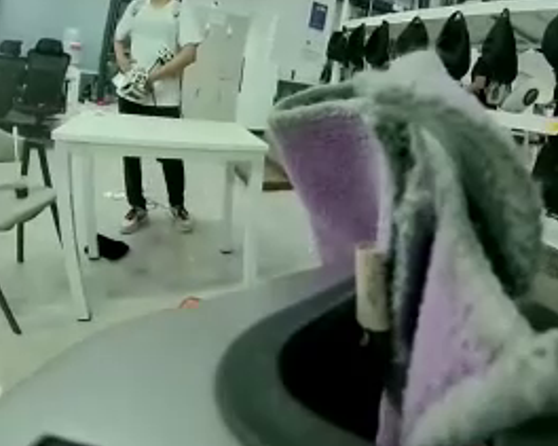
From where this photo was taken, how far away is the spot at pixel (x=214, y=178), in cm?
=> 337.0 cm
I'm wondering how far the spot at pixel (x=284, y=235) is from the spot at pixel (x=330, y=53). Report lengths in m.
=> 1.279 m
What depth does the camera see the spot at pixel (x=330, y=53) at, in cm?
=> 166.4 cm
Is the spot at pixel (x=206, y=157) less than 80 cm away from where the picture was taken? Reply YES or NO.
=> NO
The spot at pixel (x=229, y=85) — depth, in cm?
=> 436.4 cm
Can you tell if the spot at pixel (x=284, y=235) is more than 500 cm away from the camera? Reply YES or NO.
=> NO
